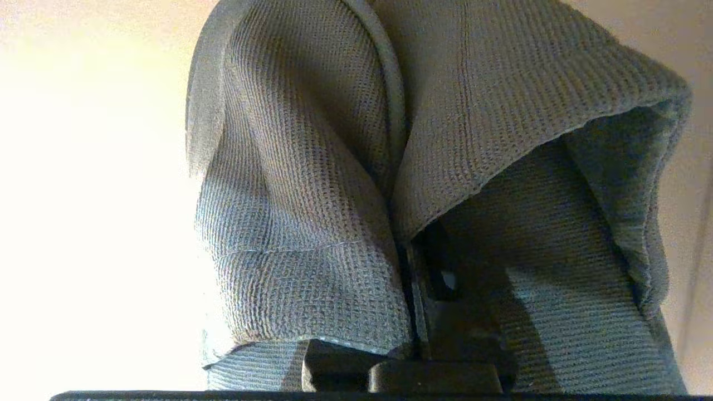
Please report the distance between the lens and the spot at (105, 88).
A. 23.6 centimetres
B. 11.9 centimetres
A
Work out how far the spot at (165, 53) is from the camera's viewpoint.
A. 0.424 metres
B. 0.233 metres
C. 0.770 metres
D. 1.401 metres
B
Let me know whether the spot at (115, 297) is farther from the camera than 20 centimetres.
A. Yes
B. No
A
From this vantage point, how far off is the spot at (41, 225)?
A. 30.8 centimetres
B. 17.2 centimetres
A
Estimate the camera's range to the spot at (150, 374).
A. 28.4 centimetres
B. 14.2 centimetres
A
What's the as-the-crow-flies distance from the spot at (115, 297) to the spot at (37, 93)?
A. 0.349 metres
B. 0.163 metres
B
